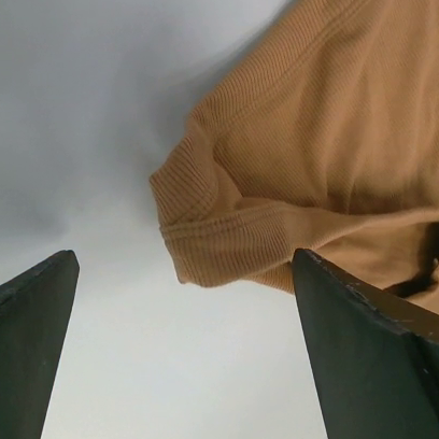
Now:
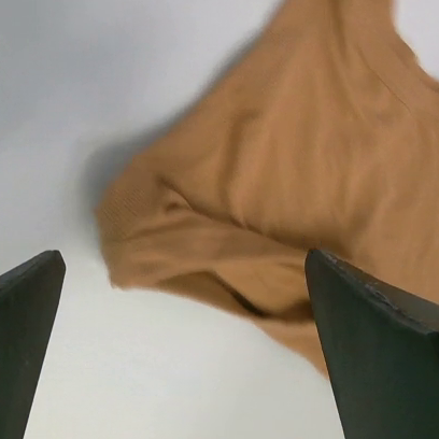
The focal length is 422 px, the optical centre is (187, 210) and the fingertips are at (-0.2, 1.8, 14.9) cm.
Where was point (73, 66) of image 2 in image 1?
out of view
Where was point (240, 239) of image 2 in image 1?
[312, 217]
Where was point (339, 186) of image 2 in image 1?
[435, 139]
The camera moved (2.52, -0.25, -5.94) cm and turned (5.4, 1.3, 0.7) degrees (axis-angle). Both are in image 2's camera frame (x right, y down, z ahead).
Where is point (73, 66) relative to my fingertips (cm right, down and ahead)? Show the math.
In image 1: out of view, so can't triangulate
Estimated depth ≈ 19.4 cm
Right of the camera = (x − centre x) × depth / focal length = (73 − 187) × 19.4 / 422 = -5.2 cm
Down from the camera = (y − centre y) × depth / focal length = (66 − 210) × 19.4 / 422 = -6.6 cm
Offset = (right, down, depth) − fingertips = (-5.2, -6.6, 19.4) − (-0.2, 1.8, 14.9) = (-5.0, -8.4, 4.5) cm
Would the fingertips close on that exact spot? no
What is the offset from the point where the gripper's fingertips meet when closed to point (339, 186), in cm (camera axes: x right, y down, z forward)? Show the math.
In image 1: (435, 139)
Lens distortion: small
With the camera's turn undone = (435, 139) rotated by (-5.4, -1.3, -0.7) degrees = (419, 177)
Shift in x = 419 − 339 = 80 px
Pixels from centre = 419 − 187 = 232 px
Depth = (focal length × move right − pixels from centre × move ahead) / shift = (422 × 2.52 − 232 × (-5.94)) / 80 = (1063.44 − (-1378.08)) / 80 = 2441.52 / 80 = 30.5 cm
Right of the camera = (x − centre x) × depth / focal length = (339 − 187) × 30.5 / 422 = 11.0 cm
Down from the camera = (y − centre y) × depth / focal length = (186 − 210) × 30.5 / 422 = -1.7 cm
Offset = (right, down, depth) − fingertips = (11.0, -1.7, 30.5) − (-0.2, 1.8, 14.9) = (11.2, -3.5, 15.6) cm
Would the fingertips close on that exact spot? no
